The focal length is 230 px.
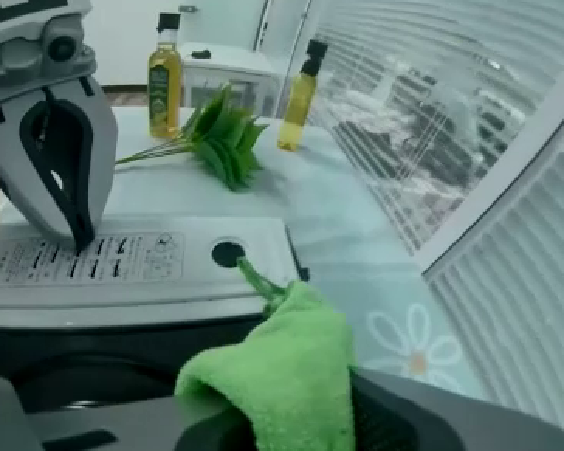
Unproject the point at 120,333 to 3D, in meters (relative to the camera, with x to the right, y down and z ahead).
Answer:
(-0.089, 0.055, 0.110)

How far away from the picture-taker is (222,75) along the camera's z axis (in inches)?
48.17

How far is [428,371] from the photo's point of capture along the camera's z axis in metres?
0.20

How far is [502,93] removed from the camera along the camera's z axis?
20.1cm

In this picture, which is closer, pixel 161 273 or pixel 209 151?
pixel 161 273

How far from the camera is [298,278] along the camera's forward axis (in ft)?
0.53

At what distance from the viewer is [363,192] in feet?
1.40

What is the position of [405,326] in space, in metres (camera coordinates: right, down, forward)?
(0.146, 0.121, 0.240)

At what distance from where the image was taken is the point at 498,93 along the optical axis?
0.680 feet

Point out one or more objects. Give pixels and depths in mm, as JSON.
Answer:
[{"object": "white control panel", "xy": [120, 259], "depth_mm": 139}]

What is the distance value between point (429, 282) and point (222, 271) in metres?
0.31

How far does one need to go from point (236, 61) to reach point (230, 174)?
137.1 centimetres

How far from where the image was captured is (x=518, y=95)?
18.0 cm

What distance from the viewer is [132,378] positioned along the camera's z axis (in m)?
0.10

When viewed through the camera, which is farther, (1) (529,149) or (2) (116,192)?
(2) (116,192)

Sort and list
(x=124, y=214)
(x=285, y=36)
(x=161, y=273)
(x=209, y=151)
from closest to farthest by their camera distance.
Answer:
(x=161, y=273) → (x=124, y=214) → (x=209, y=151) → (x=285, y=36)

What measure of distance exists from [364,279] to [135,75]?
392.5 centimetres

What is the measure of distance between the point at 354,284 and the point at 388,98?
1.281ft
